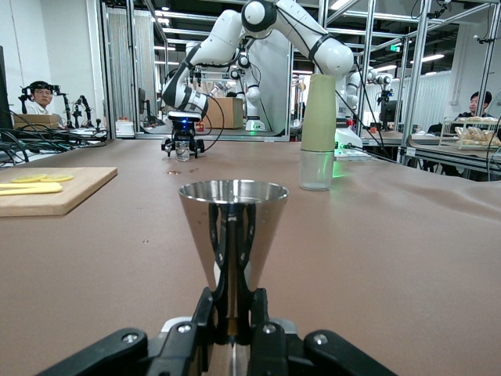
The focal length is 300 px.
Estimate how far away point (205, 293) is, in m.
0.153
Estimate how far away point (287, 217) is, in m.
0.470
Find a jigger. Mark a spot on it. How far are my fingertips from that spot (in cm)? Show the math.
Where the fingertips would meet: at (234, 305), depth ≈ 16.4 cm
Jigger: at (232, 215), depth ≈ 10.8 cm
Ahead = object depth - fingertip depth = 10.8 - 16.4 = -5.6 cm
Right of the fingertips ≈ 0.3 cm
Down from the fingertips ≈ -5.4 cm
Distance = √(ahead² + right² + down²) = √((-5.6)² + 0.3² + (-5.4)²) = 7.8 cm
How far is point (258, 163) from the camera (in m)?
0.997
